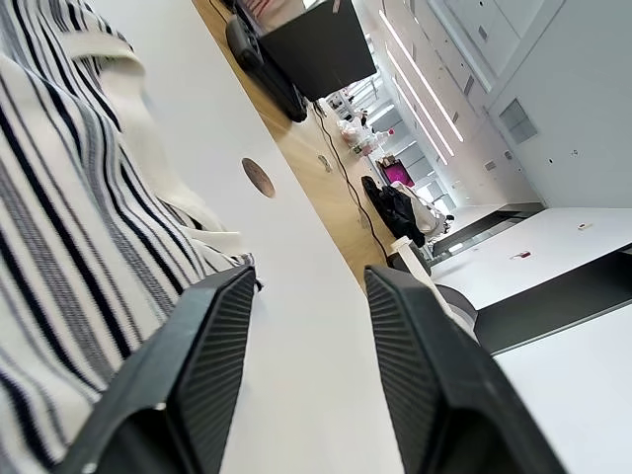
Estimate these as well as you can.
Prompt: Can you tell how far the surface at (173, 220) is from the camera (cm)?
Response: The camera is 16.5 centimetres from the surface at (173, 220).

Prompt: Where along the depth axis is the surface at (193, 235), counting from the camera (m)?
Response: Close to 0.170 metres.

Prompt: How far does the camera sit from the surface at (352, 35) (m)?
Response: Depth: 0.764 metres.

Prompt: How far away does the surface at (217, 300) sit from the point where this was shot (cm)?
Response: 7.3 centimetres from the camera.

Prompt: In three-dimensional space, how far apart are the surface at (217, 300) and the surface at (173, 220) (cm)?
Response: I get 11.1 centimetres.

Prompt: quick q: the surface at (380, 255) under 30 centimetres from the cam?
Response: No.

